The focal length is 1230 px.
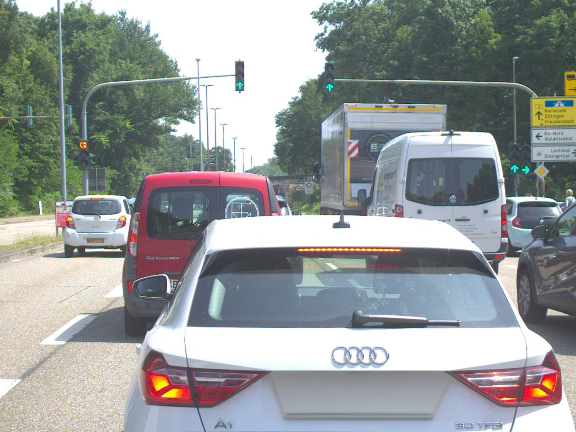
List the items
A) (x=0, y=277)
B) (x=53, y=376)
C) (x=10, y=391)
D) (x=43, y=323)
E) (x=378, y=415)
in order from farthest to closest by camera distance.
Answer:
(x=0, y=277), (x=43, y=323), (x=53, y=376), (x=10, y=391), (x=378, y=415)

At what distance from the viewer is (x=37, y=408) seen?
8766 millimetres

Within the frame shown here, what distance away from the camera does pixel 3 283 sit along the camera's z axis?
20.9 m

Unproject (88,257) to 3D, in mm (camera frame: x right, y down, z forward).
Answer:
(-4740, 982, 29290)

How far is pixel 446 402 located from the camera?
13.9 feet

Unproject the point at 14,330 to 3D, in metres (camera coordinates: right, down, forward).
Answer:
(-3.07, 1.28, 13.81)

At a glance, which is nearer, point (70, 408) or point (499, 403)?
point (499, 403)

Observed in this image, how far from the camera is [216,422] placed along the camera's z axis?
4314 millimetres

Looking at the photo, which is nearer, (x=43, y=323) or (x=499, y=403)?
(x=499, y=403)

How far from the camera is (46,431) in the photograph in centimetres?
791

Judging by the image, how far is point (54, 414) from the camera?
28.0 ft

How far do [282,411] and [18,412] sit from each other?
472 centimetres

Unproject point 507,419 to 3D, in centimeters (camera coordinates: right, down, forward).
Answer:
(77, 71, 436)

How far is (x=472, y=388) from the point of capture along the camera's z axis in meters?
4.30

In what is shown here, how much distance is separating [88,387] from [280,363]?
5.68 meters

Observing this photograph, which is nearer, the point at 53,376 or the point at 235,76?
the point at 53,376

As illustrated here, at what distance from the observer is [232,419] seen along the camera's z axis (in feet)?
14.1

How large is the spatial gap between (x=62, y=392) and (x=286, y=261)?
5243 mm

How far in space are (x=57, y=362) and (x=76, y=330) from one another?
267 cm

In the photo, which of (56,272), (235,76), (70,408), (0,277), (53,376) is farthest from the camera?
(235,76)

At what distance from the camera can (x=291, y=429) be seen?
14.0 ft

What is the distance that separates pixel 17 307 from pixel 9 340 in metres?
3.73

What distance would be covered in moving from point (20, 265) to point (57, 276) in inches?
163
